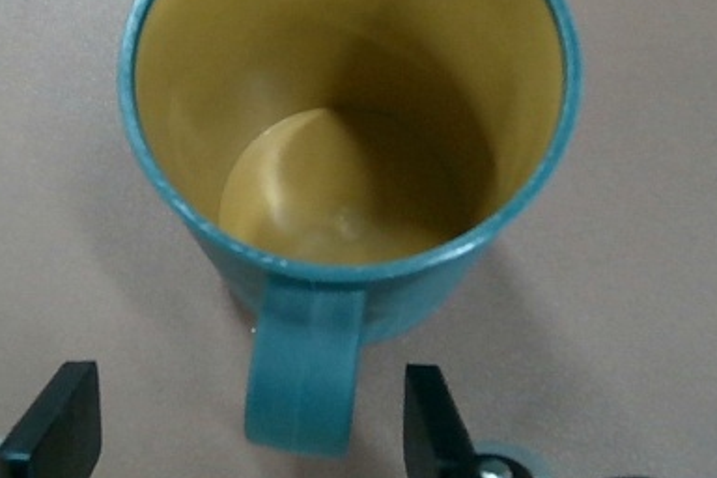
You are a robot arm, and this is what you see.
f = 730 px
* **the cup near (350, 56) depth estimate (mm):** 201
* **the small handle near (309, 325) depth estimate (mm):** 118
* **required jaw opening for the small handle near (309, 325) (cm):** 1.7
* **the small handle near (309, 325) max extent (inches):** 1.1
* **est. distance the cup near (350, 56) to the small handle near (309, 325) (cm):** 10.0
